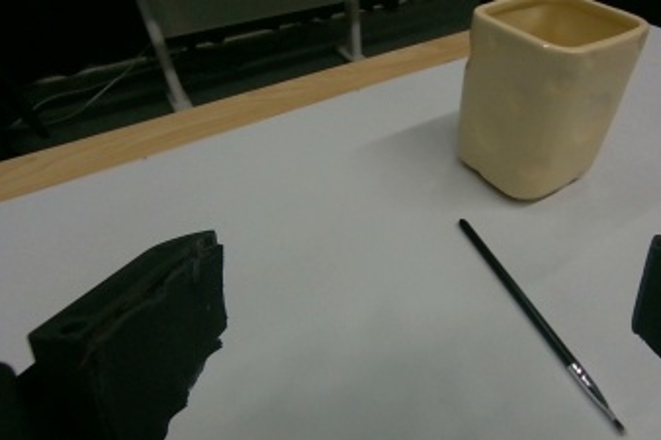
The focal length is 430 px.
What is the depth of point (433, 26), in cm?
213.9
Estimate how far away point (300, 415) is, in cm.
19.9
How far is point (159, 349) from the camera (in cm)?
6.7
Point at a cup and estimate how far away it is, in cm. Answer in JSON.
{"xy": [554, 47], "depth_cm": 22.1}
